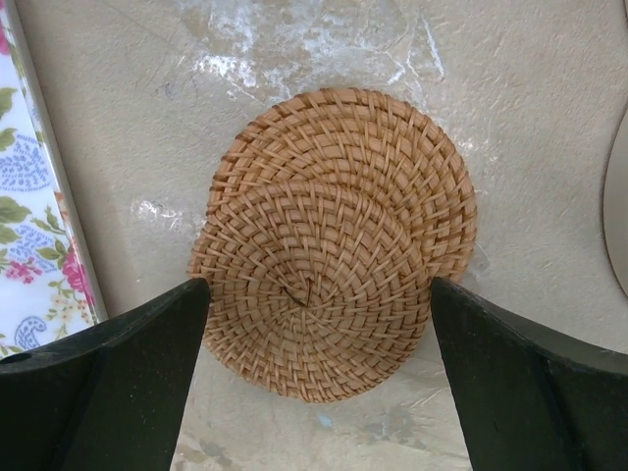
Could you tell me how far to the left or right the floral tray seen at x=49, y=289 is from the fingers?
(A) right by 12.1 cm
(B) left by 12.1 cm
B
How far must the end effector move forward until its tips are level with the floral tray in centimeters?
1.1 cm
